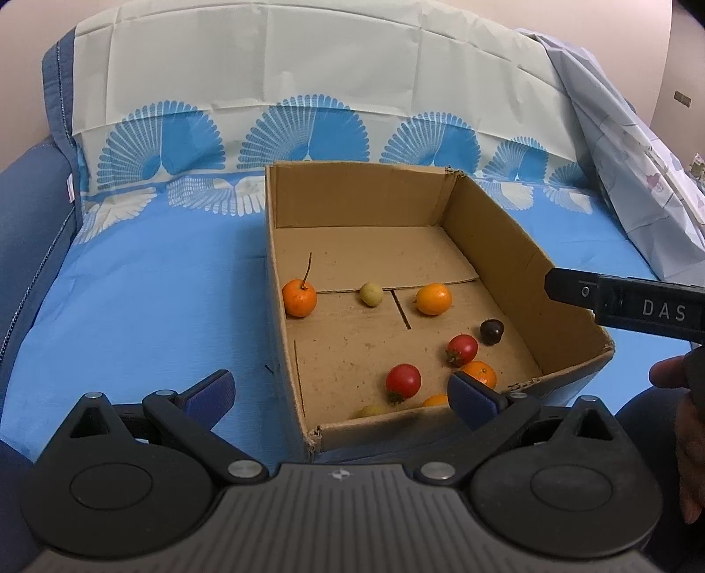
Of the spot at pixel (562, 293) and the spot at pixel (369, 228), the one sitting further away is the spot at pixel (369, 228).
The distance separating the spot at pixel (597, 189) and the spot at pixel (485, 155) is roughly 55 centimeters.
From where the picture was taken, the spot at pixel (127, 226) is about 47 centimeters away.
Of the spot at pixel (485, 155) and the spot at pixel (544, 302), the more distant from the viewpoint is the spot at pixel (485, 155).
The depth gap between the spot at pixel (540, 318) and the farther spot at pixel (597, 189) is 54 centimeters.
